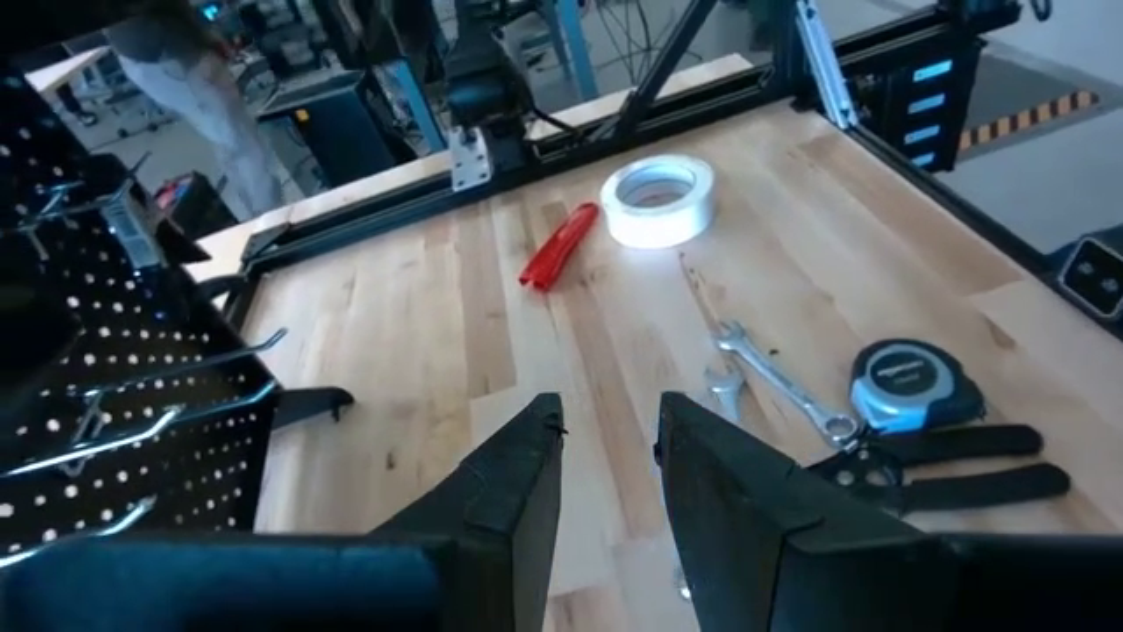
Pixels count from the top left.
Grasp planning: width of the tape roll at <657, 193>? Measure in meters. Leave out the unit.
0.108
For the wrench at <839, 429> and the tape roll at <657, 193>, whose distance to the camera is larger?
tape roll
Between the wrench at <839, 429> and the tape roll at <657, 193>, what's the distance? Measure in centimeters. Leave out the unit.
32.4
